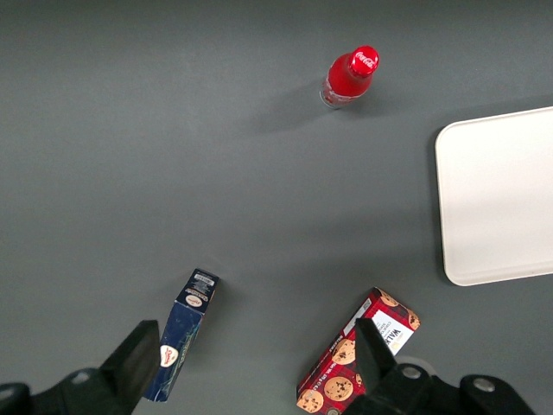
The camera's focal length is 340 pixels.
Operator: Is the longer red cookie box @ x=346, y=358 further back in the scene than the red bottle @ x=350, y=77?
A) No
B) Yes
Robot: B
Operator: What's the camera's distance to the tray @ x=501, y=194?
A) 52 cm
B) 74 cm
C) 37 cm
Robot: A
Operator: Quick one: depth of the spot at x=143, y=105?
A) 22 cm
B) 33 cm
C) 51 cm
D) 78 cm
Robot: C
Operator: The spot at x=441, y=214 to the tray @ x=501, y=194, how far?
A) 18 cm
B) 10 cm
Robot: B
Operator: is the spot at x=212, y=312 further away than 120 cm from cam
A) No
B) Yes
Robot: A
